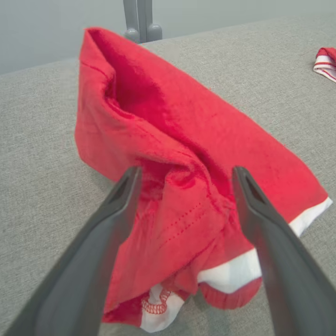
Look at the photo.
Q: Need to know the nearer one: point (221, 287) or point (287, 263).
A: point (287, 263)
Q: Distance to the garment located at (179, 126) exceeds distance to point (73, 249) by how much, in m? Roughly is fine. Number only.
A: 0.05
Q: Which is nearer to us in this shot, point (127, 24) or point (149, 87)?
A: point (149, 87)
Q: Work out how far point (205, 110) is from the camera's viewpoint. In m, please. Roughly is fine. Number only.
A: 0.12
